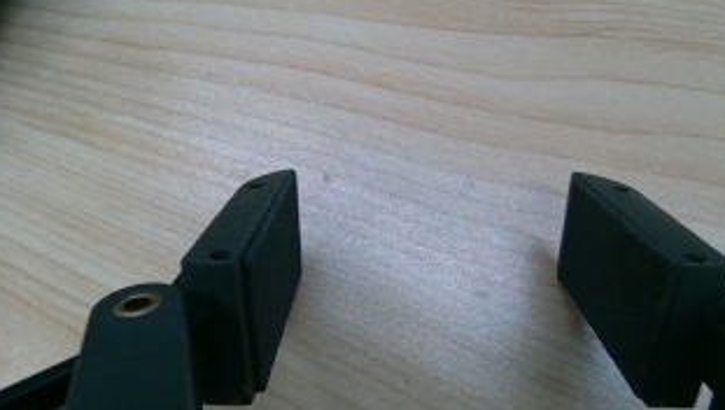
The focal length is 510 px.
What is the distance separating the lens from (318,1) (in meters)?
0.147

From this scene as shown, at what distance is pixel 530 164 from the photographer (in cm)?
11.8

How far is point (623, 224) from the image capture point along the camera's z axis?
73 mm

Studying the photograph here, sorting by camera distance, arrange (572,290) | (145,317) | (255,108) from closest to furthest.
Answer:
1. (145,317)
2. (572,290)
3. (255,108)

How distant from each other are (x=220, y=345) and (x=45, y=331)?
58 millimetres

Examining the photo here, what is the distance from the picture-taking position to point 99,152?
0.125 meters

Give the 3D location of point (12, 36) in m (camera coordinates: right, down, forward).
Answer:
(-0.098, -0.047, 0.145)

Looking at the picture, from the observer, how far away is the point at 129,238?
114 mm

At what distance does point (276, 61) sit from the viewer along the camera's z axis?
137 millimetres

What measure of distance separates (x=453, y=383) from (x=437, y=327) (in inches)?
0.43

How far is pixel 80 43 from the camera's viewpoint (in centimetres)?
14.3

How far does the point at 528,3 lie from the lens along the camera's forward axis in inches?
5.66

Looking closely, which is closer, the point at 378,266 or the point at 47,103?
the point at 378,266

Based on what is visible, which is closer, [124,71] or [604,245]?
[604,245]

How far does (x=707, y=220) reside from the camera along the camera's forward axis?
0.109 m

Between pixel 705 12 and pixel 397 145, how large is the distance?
10.1cm

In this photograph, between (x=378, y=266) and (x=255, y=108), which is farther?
(x=255, y=108)

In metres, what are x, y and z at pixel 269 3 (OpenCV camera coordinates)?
(-0.027, -0.059, 0.148)

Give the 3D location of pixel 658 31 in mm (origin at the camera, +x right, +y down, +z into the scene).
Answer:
(84, -49, 137)

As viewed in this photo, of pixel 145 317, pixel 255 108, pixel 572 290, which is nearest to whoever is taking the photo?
pixel 145 317

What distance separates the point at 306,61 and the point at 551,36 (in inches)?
2.68

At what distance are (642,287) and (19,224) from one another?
12.5cm

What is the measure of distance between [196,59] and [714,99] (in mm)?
137
